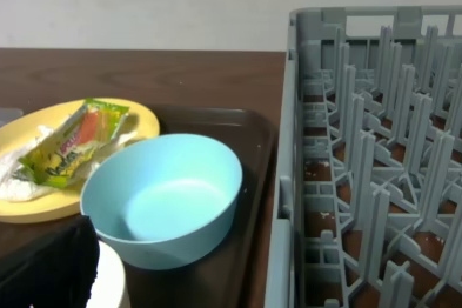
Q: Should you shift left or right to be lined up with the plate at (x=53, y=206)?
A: left
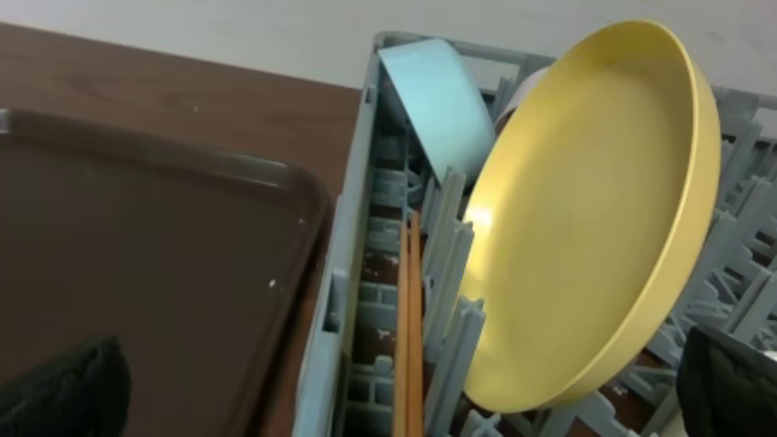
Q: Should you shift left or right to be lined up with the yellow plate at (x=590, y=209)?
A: right
